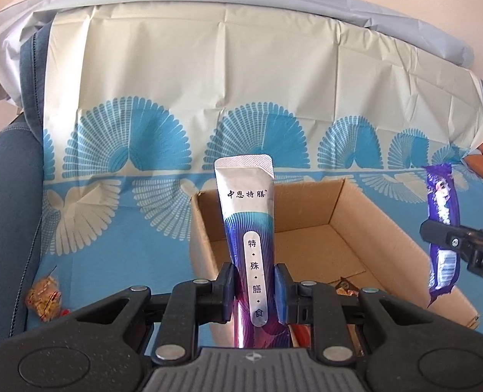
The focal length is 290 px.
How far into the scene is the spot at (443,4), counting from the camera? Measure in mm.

783 mm, roughly.

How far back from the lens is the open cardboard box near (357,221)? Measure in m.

Looks like 0.475 m.

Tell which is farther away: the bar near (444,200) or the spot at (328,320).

The more distant is the bar near (444,200).

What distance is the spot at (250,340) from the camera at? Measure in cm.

Its depth is about 13.1 cm.

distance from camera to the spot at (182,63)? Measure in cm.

The spot at (182,63) sits about 55.8 cm away.

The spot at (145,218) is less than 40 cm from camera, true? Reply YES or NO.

NO

